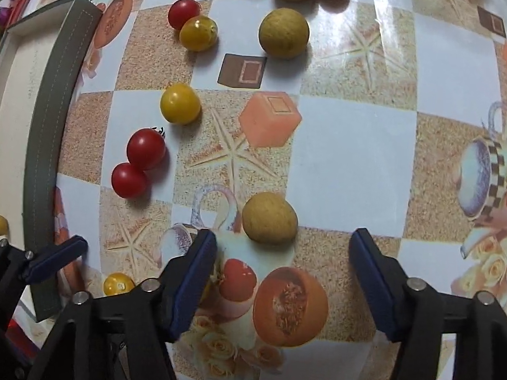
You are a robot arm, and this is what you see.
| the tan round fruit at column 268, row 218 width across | 24 mm. |
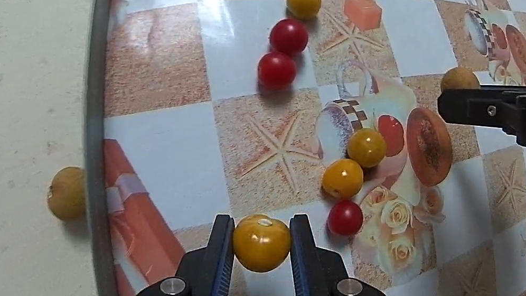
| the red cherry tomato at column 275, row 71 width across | 21 mm. |
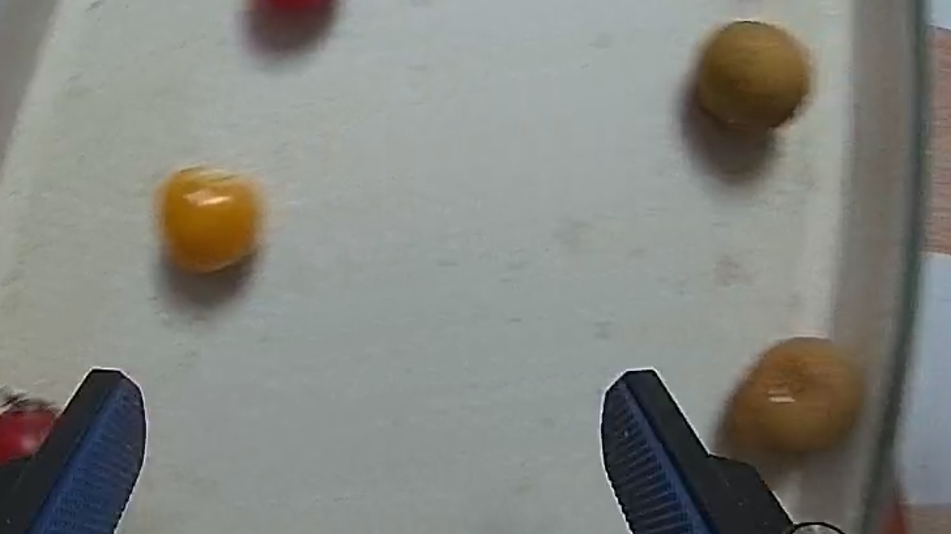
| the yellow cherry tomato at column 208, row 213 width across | 20 mm. |
